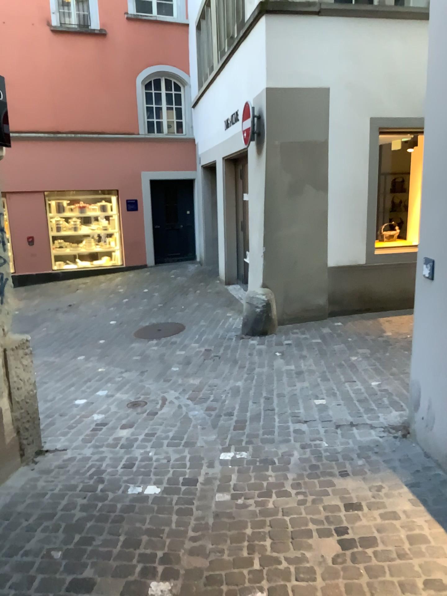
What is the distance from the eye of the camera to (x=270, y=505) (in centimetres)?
256

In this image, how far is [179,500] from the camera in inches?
104

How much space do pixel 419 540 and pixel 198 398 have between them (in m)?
2.39

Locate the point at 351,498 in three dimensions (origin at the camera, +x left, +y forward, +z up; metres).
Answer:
(-0.67, 2.58, -1.07)

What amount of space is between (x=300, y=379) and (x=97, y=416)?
184cm

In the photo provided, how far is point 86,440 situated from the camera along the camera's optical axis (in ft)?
11.4

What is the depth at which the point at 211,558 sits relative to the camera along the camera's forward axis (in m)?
2.12

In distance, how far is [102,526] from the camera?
2.38m

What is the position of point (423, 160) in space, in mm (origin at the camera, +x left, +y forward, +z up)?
(-1152, 2838, 749)

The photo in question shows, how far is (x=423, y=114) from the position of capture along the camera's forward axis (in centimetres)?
292

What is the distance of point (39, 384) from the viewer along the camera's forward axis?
472 cm

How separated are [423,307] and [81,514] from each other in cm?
224

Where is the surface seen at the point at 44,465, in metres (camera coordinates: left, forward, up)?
(1.10, 3.07, -1.08)

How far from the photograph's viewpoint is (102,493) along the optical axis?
2.71m

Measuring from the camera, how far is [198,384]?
4.63m

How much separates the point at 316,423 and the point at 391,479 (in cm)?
92

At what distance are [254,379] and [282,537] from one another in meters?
2.42

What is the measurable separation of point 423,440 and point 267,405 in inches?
53.0
